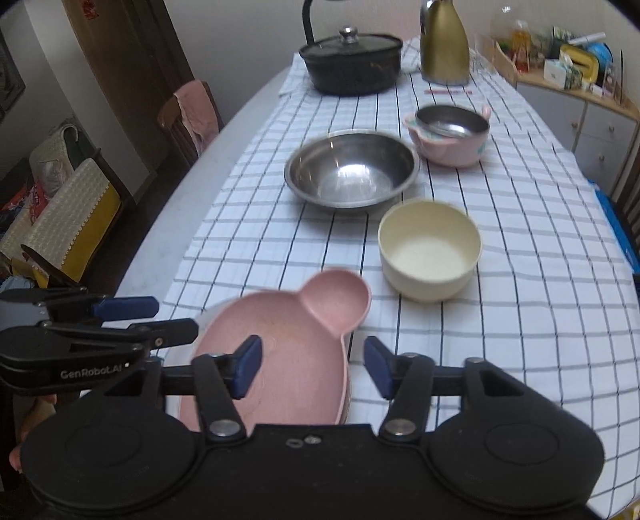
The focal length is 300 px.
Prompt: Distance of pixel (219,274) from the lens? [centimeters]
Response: 38.7 centimeters or so.

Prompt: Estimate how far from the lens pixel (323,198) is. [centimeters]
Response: It's about 43.2 centimeters away.

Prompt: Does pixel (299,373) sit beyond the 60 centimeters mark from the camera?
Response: nope

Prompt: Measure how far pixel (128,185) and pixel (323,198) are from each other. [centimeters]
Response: Looks like 207.4 centimeters.

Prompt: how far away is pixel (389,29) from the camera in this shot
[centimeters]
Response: 82.0 centimeters, roughly.

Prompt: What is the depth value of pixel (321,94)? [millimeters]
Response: I'd estimate 679 millimeters.

